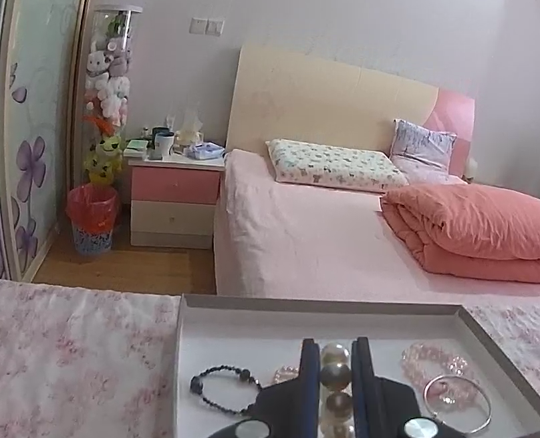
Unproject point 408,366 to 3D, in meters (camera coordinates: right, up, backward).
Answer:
(0.137, -0.148, -0.377)

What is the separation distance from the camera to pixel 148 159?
189.4 cm

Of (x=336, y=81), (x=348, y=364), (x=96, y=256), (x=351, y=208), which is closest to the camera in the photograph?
(x=348, y=364)

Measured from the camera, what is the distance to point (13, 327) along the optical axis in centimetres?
34.9

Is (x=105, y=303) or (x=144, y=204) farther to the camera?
(x=144, y=204)

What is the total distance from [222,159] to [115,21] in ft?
3.010

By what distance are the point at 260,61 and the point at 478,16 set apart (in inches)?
56.36

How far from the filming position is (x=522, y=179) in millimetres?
2674

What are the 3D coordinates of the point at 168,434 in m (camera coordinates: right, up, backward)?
(-0.083, -0.160, -0.275)

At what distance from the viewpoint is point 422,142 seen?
221.0 centimetres

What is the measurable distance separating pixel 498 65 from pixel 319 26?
49.21 inches

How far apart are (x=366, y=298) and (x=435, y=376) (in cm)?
72.8

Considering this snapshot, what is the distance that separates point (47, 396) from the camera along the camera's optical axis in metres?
0.283

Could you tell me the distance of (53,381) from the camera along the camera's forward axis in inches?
11.82

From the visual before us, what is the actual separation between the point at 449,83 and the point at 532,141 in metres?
0.893

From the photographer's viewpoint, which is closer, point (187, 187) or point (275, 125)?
point (187, 187)

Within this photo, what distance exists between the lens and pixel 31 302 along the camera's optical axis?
15.38 inches

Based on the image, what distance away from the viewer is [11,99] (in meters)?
1.265

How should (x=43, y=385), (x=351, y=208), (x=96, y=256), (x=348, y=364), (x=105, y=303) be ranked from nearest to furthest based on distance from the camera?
(x=348, y=364), (x=43, y=385), (x=105, y=303), (x=351, y=208), (x=96, y=256)

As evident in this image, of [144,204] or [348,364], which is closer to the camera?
[348,364]

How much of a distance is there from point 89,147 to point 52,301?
182.3 centimetres

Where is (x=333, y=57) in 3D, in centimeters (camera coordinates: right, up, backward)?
(33.3, 91.4, -217.3)

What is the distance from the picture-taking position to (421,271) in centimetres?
128.3
